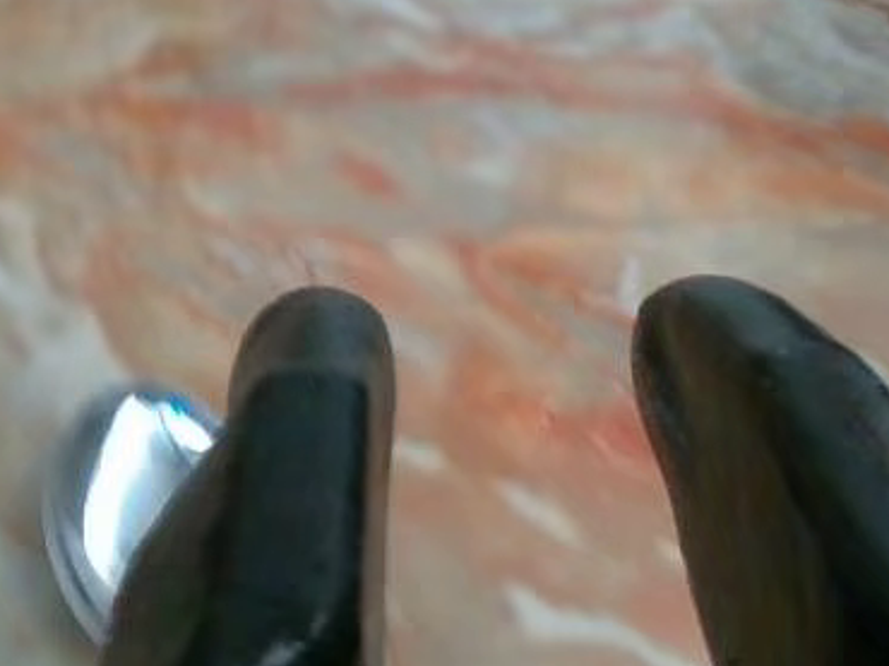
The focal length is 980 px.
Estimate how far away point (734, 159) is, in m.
0.383
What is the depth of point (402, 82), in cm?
37.9
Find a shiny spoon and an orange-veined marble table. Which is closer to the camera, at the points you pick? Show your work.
Shiny spoon: pixel (114, 494), depth ≈ 18.1 cm
Orange-veined marble table: pixel (621, 138), depth ≈ 37.8 cm
Comparison: 18.1 < 37.8
Answer: shiny spoon
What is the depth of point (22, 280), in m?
0.245
